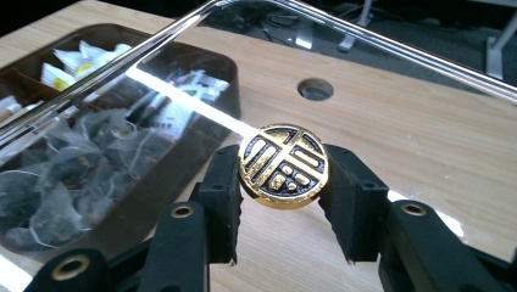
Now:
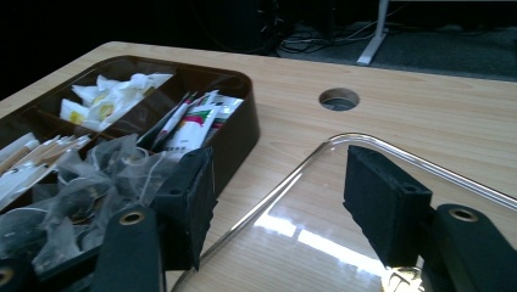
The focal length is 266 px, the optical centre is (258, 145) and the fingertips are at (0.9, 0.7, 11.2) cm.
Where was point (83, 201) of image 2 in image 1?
[76, 168]
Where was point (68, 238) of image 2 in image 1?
[64, 202]
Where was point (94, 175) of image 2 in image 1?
[84, 145]
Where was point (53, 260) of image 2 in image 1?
[50, 219]
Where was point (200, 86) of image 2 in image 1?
[185, 63]
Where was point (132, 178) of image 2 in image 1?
[122, 150]
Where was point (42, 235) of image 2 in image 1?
[35, 196]
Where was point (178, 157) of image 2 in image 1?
[166, 134]
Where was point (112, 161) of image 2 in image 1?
[102, 132]
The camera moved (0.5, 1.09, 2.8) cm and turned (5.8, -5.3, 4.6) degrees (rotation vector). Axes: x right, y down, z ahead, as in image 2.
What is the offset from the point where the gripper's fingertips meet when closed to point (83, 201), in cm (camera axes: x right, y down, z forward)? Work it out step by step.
In image 1: (76, 168)
Lens distortion: small
With the camera's turn undone = (76, 168) rotated by (-5.8, 5.3, -4.6) degrees = (111, 206)
Shift in x = 111 - 83 = 28 px
Pixels from centre = 111 - 258 = -147 px
Depth = (focal length × move right - pixels from centre × move ahead) / shift = (266 × 0.5 - (-147) × 2.8) / 28 = (133 - (-411.6)) / 28 = 544.6 / 28 = 19.4 cm
Right of the camera = (x - centre x) × depth / focal length = (83 - 258) × 19.4 / 266 = -12.8 cm
Down from the camera = (y - centre y) × depth / focal length = (201 - 145) × 19.4 / 266 = 4.1 cm
From the fingertips = (right, down, depth) - fingertips = (-12.8, 4.1, 19.4) - (0.9, 0.7, 11.2) = (-13.7, 3.4, 8.2) cm
Between the fingers? no
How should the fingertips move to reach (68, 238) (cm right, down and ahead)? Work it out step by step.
In image 1: (64, 202)
Lens distortion: small
With the camera's turn undone = (64, 202) rotated by (-5.8, 5.3, -4.6) degrees = (100, 241)
Shift in x = 100 - 68 = 32 px
Pixels from centre = 100 - 258 = -158 px
Depth = (focal length × move right - pixels from centre × move ahead) / shift = (266 × 0.5 - (-158) × 2.8) / 32 = (133 - (-442.4)) / 32 = 575.4 / 32 = 18.0 cm
Right of the camera ≈ -13.0 cm
Down from the camera ≈ 6.4 cm
From the fingertips = (right, down, depth) - fingertips = (-13.0, 6.4, 18.0) - (0.9, 0.7, 11.2) = (-13.9, 5.7, 6.8) cm
Between the fingers? no
